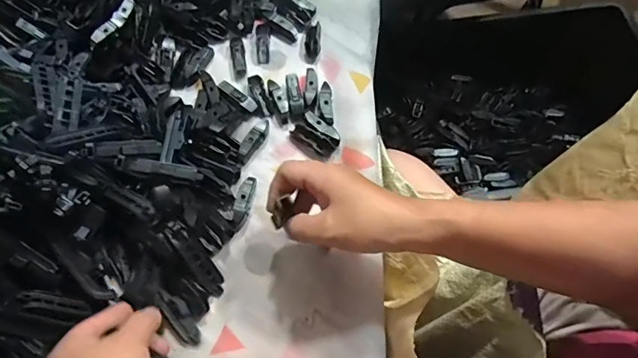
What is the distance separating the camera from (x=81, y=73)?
448 millimetres

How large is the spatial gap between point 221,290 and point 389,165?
25.1cm

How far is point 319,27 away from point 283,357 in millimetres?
365

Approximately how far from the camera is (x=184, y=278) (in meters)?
0.375

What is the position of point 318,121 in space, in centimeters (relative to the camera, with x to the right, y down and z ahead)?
(-0.1, -6.1, 45.1)

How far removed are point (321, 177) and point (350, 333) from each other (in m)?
0.148

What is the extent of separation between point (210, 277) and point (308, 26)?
320 mm

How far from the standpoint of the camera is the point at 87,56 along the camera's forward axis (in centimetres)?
45.8

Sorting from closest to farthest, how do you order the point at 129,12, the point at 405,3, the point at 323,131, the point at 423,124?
1. the point at 323,131
2. the point at 129,12
3. the point at 405,3
4. the point at 423,124

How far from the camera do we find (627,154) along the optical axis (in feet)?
1.419

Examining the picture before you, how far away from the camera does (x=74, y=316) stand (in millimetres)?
342

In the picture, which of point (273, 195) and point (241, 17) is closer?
point (273, 195)

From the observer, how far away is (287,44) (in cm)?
51.3

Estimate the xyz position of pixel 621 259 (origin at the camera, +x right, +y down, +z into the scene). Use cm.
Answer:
(21.2, 5.7, 30.6)

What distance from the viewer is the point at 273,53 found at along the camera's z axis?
0.510 metres

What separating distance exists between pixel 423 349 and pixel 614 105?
2.769 ft

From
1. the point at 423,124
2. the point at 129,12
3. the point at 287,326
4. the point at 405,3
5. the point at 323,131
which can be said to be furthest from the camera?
the point at 423,124

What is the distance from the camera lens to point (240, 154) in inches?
17.27

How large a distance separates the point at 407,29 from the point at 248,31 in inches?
19.90

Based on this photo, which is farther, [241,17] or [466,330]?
[241,17]

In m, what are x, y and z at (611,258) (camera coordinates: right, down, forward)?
(0.206, 0.056, 0.307)

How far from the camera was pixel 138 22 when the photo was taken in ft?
1.616

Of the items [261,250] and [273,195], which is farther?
[261,250]
